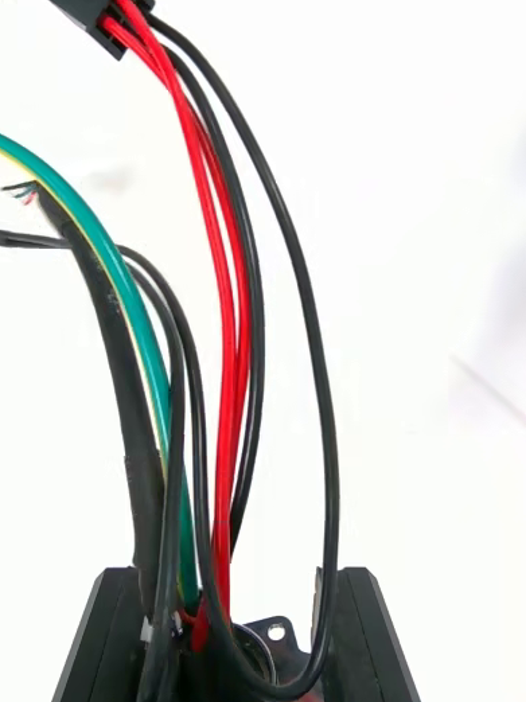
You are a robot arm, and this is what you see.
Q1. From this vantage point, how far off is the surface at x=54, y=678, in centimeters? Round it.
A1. The camera is 18 centimeters from the surface at x=54, y=678.

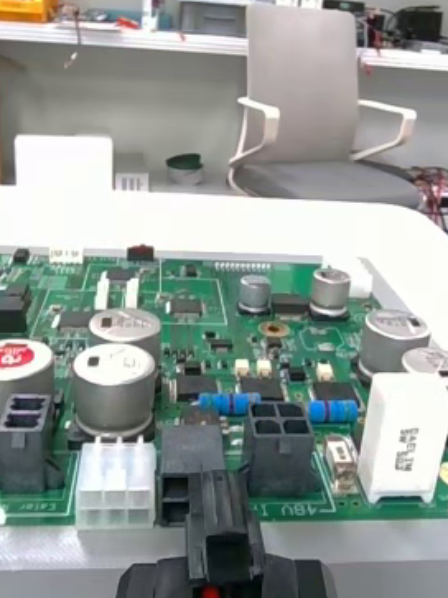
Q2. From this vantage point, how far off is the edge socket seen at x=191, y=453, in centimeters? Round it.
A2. The camera is 12 centimeters from the edge socket seen at x=191, y=453.

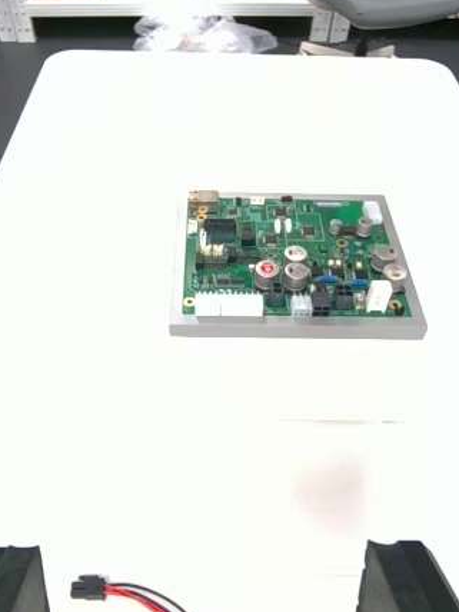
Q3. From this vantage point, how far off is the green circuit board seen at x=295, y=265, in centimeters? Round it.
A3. The camera is 45 centimeters from the green circuit board seen at x=295, y=265.

